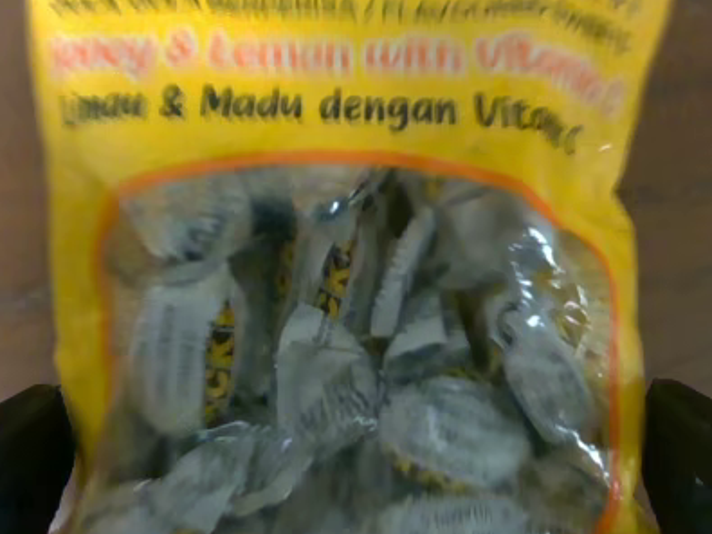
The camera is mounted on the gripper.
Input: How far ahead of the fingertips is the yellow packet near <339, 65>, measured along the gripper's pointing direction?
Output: 13 millimetres
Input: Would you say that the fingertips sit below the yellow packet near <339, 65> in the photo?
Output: yes
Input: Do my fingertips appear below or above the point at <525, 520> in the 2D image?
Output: above
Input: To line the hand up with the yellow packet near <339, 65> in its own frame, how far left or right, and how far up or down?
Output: 1 millimetre left, 56 millimetres up
